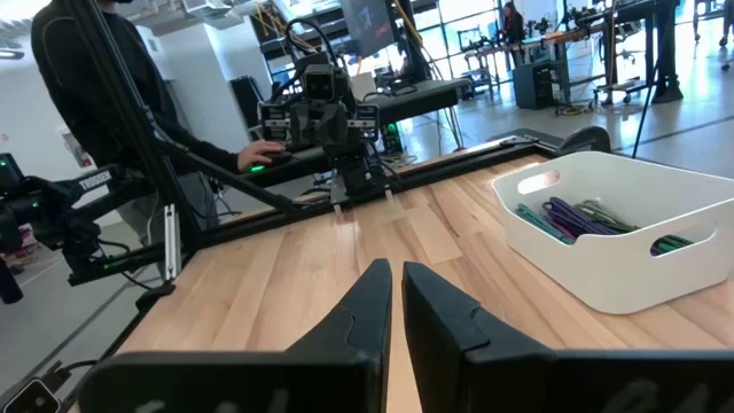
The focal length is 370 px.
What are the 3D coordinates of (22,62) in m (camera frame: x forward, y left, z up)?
(3.998, 3.721, 1.588)

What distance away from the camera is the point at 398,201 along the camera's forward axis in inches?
28.18

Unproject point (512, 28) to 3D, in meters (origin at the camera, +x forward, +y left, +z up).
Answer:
(4.090, -1.615, 2.004)

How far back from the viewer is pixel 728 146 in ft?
7.878

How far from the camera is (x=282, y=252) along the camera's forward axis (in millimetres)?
636

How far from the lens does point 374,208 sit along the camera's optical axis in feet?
2.355

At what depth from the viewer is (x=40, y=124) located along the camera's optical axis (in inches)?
159.39

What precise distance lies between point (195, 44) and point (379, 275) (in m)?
5.495

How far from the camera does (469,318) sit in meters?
0.069

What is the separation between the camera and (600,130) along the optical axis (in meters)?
0.661

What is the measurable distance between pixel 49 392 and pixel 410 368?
37.2cm

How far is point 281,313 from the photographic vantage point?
0.461 m

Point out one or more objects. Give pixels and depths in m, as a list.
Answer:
- table (333, 258): 0.565 m

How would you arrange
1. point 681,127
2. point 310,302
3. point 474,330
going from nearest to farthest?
point 474,330 < point 310,302 < point 681,127

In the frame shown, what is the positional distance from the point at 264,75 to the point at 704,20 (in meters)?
5.130

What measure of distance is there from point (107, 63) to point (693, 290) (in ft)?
2.780

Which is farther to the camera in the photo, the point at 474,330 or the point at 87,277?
the point at 87,277

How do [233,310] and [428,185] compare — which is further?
[428,185]
